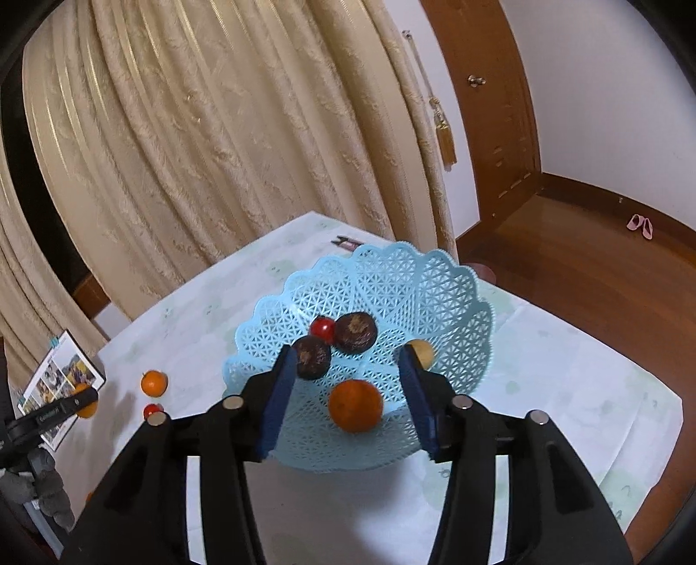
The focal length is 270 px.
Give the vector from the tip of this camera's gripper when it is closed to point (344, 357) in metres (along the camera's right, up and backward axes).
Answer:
(-0.001, -0.029, -0.107)

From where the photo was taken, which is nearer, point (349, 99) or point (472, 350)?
point (472, 350)

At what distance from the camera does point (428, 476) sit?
0.133 meters

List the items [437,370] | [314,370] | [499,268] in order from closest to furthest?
[437,370] < [314,370] < [499,268]

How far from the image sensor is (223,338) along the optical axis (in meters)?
0.331

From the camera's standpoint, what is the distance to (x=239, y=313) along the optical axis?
36.7cm

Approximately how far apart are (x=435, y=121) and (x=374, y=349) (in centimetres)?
114.5

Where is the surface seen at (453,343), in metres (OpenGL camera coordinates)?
(0.083, -0.045, -0.189)

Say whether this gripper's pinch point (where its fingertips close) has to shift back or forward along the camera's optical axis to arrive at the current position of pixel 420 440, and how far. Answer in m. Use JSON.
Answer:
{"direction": "back", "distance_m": 0.055}

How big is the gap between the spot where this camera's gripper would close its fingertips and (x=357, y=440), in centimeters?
7.5

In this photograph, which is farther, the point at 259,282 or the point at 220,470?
the point at 259,282

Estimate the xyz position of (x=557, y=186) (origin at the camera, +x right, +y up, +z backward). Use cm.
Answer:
(175.9, 81.1, -157.9)

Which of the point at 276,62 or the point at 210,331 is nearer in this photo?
the point at 210,331

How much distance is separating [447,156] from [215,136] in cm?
97.8

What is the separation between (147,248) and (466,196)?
141.1 centimetres

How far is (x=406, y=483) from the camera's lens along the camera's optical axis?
0.134 meters

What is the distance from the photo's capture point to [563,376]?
0.142m

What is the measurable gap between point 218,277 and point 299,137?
1.515ft

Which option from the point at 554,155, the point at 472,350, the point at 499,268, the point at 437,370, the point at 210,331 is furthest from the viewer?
the point at 554,155

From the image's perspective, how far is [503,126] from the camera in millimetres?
1236

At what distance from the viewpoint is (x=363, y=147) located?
0.767m

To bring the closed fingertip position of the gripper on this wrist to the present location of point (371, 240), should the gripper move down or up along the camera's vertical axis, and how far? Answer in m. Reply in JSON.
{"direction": "up", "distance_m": 0.102}

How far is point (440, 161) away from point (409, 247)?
3.450 ft

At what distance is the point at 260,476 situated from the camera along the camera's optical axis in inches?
6.55

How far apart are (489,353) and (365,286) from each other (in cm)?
15.8

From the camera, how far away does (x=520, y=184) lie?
1.534 metres

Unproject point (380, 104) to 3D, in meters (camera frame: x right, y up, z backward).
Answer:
(0.113, 0.568, -0.697)
